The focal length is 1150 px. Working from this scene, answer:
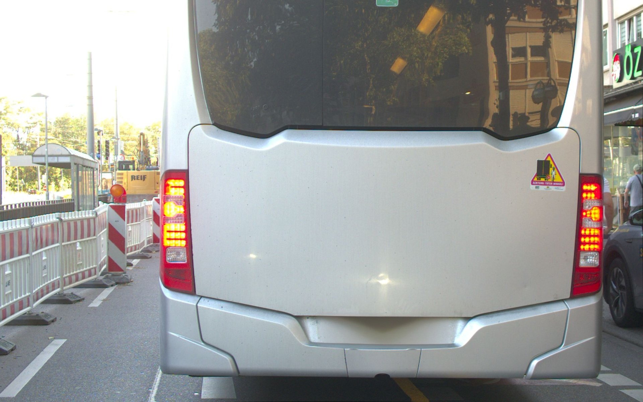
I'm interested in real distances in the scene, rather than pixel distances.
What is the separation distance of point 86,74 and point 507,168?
54.6 metres

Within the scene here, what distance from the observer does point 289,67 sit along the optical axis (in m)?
6.28

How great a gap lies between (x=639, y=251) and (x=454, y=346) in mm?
5630

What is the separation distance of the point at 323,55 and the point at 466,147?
3.04 feet

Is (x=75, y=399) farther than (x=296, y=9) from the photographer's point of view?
Yes

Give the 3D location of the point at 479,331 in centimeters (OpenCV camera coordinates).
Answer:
(88, 73, 628)

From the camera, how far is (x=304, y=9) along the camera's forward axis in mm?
6254

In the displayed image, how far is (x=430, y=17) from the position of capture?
20.5ft

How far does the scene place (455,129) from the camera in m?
6.24

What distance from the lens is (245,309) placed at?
6.27 m

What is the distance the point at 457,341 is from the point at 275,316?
1.01 m

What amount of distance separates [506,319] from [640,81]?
21190 mm

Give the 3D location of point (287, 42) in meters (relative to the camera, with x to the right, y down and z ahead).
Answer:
(-0.17, -0.83, 6.23)

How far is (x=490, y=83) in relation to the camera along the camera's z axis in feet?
20.5

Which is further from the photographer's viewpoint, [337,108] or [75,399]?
[75,399]

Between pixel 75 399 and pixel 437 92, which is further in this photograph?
pixel 75 399

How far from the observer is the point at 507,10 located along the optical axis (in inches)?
247

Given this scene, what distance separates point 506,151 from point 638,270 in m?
5.63

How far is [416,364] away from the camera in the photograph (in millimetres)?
6273

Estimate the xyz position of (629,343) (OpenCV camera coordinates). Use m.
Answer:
(3.01, 1.41, 11.15)

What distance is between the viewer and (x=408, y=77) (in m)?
6.26
